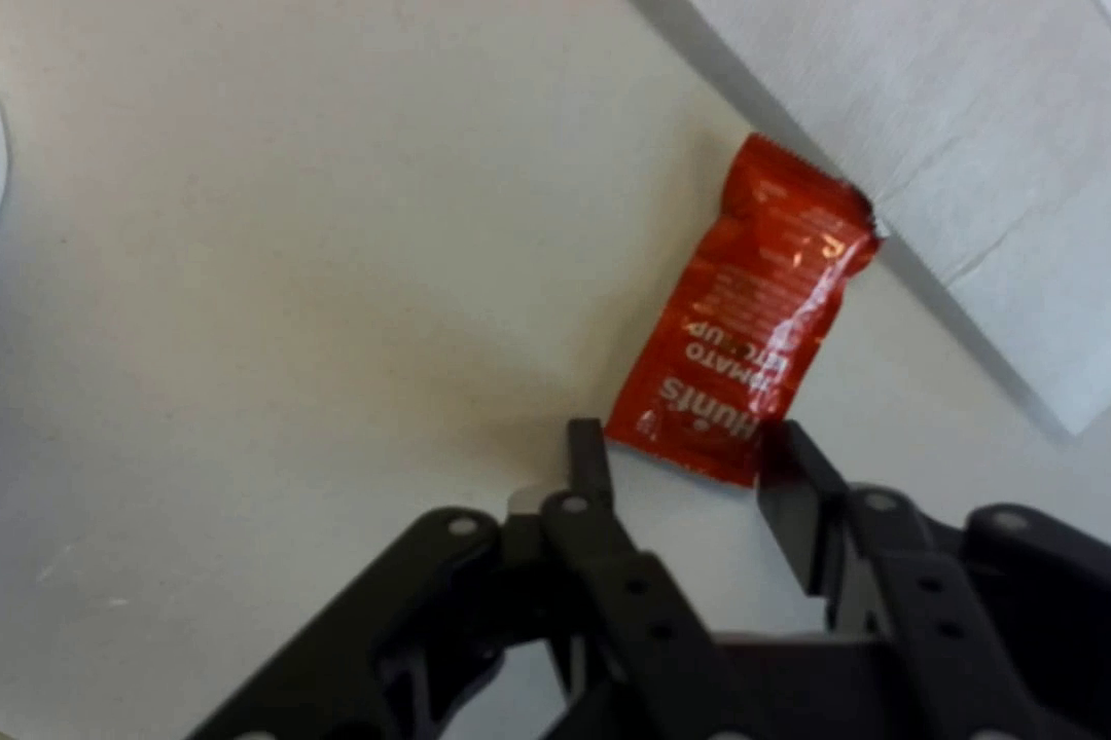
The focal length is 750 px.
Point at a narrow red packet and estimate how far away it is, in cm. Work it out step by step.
Location: (790, 243)
Endpoints: (679, 464), (821, 172)
Apparent span = √((821 - 679)² + (464 - 172)²) = 325 px
Physical span ≈ 6.7 cm
Distance = focal length × physical span / apparent span = 750 × 6.7 / 325 = 15.5 cm
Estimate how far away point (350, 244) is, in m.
0.155
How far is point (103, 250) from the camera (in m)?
0.153
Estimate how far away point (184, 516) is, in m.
0.168
